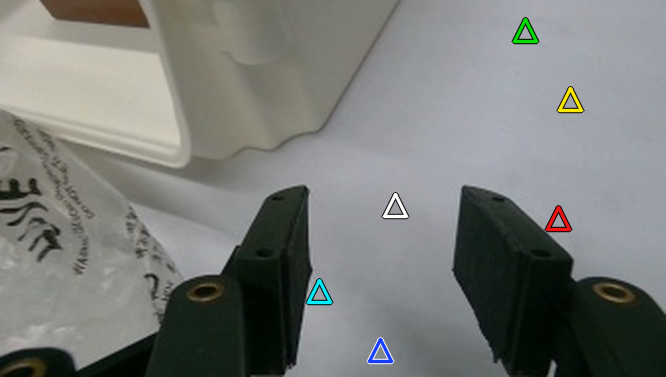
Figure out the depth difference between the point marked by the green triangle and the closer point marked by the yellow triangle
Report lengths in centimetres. 3.0 cm
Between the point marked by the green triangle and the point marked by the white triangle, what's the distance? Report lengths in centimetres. 11.3 cm
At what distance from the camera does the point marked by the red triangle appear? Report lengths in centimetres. 13.8 cm
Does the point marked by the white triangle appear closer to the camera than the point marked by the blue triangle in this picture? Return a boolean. false
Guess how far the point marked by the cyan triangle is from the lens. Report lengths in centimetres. 13.9 cm
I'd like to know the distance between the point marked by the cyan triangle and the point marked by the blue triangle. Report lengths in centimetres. 2.8 cm
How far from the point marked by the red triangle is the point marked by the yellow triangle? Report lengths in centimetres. 5.8 cm
